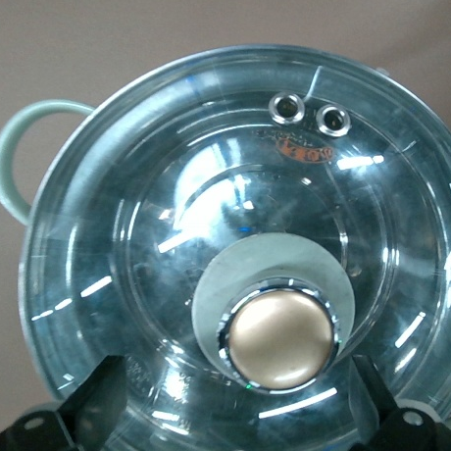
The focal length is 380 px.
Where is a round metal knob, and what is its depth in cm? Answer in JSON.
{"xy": [276, 338], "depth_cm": 13.5}
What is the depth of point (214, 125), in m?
0.185
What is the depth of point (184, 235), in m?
0.199
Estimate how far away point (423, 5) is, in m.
0.314
